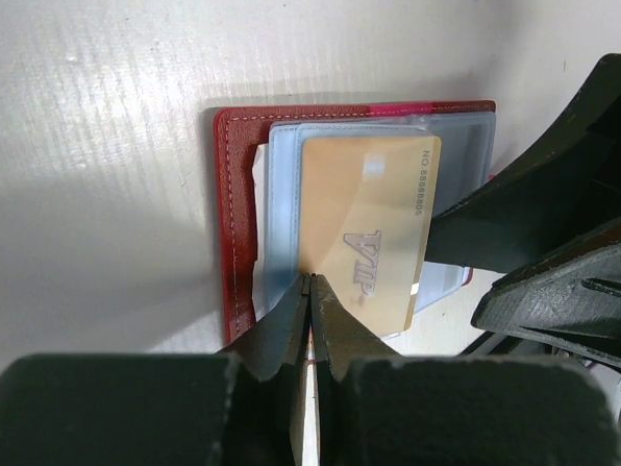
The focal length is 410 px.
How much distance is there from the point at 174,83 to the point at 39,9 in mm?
32

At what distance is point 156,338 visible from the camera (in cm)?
12.3

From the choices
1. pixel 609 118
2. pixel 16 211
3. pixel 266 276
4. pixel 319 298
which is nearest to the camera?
pixel 16 211

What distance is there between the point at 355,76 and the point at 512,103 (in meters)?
0.128

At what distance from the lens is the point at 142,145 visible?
108mm

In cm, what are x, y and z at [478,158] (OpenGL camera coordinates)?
(8.5, 3.7, -20.5)

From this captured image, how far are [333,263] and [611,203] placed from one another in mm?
127

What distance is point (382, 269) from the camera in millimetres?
160

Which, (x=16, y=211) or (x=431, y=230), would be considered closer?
(x=16, y=211)

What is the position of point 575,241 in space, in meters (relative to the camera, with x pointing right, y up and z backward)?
(0.090, -0.003, -0.136)

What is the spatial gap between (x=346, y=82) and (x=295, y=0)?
3.3 centimetres

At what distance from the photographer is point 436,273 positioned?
0.200 m

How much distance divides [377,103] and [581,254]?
0.089 meters

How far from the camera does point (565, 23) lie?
253mm

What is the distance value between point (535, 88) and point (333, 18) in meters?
0.167

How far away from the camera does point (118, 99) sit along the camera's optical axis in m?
0.102

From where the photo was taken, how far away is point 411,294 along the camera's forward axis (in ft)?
0.563

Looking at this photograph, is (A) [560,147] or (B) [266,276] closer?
(B) [266,276]

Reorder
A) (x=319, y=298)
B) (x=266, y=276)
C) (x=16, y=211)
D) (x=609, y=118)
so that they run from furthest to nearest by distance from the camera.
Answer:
(x=609, y=118), (x=266, y=276), (x=319, y=298), (x=16, y=211)

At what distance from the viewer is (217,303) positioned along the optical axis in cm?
13.5

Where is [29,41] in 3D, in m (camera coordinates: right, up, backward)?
(-0.061, 0.041, -0.088)

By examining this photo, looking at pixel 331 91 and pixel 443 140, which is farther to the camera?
pixel 443 140

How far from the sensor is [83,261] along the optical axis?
0.105m
